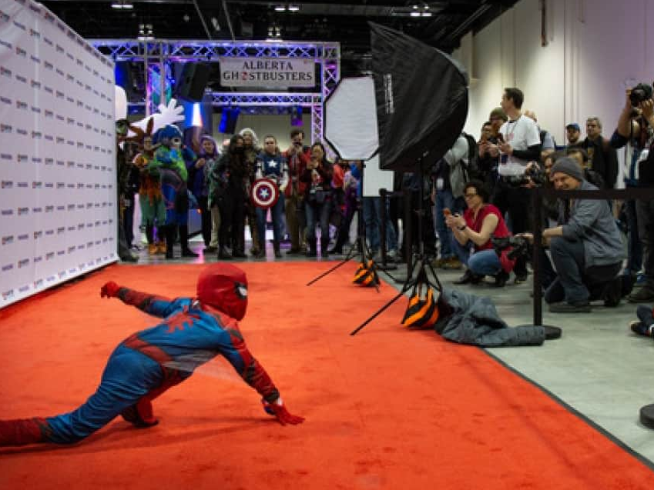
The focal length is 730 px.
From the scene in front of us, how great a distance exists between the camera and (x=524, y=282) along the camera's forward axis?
6603mm

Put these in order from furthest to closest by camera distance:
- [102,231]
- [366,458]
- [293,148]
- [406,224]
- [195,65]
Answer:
[195,65]
[293,148]
[102,231]
[406,224]
[366,458]

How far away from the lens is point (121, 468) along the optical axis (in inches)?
91.7

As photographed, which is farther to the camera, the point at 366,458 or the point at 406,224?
the point at 406,224

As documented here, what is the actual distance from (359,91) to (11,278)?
3.30 m

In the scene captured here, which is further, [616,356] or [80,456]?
[616,356]

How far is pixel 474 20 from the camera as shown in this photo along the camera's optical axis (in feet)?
57.0

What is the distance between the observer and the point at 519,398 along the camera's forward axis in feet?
9.73

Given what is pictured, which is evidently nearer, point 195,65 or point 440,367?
point 440,367

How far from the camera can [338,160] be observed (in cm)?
1010

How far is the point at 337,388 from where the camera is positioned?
324 centimetres

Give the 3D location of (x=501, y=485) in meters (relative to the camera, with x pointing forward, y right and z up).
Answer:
(2.09, 0.51, -0.71)

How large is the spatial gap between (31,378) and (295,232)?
23.0 ft

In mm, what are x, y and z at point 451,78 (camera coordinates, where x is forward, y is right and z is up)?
(4319, 738, 988)

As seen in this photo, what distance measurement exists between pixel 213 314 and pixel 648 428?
63.7 inches

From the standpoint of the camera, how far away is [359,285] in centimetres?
667

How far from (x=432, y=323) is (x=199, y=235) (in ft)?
38.8

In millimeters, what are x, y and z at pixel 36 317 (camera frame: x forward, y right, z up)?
(5309, -2051, -516)

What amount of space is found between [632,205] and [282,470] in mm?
5487

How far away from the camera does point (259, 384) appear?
2.59 metres

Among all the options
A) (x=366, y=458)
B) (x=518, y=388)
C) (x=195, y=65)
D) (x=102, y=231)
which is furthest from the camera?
(x=195, y=65)

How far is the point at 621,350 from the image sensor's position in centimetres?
381

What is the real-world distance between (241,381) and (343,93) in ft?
12.8
